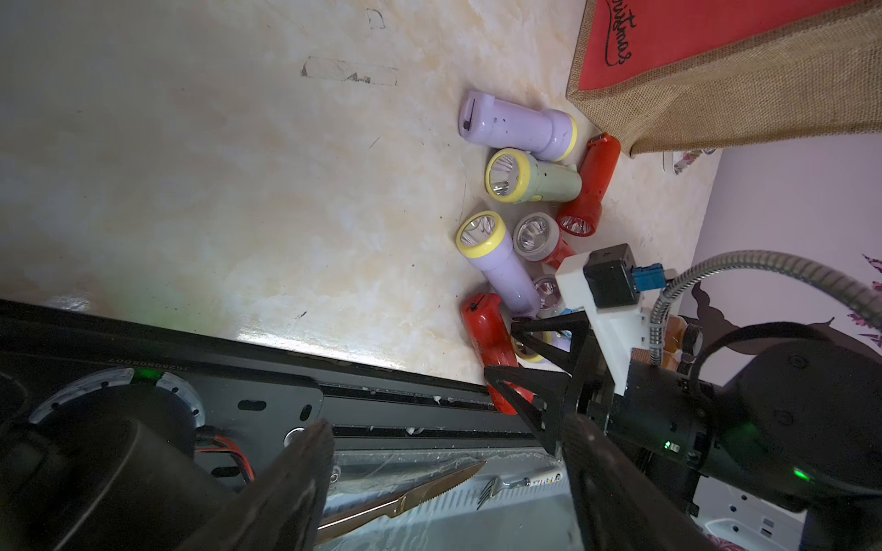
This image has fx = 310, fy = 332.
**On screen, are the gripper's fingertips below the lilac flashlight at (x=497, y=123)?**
Yes.

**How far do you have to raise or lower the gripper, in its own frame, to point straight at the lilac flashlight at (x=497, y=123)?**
Moving 7.1 cm up aligns it.

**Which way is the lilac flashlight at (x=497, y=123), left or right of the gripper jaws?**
Right, no doubt.

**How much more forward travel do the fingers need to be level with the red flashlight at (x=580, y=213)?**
27.3 cm in the pointing direction.

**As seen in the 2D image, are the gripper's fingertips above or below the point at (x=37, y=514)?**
In the 2D image, the gripper's fingertips are above the point at (x=37, y=514).

